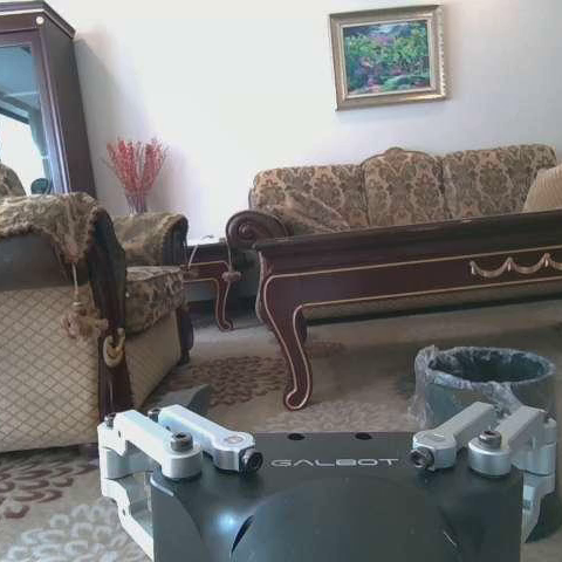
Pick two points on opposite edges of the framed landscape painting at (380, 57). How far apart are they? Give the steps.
Physical size ≈ 77.8 cm
Edges: (333, 62), (443, 51)
Apparent size = √((443 − 333)² + (62 − 51)²) = 111 px
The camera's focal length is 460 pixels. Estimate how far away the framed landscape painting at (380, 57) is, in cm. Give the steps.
Distance from the camera = focal length × physical size ÷ apparent size = 460 × 77.8 ÷ 111 = 322.4 cm
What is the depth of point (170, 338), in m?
1.784
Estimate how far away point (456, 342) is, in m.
1.890
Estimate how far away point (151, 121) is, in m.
3.257
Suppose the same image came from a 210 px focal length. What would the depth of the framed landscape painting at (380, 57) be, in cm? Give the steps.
Distance from the camera = focal length × physical size ÷ apparent size = 210 × 77.8 ÷ 111 = 147.2 cm
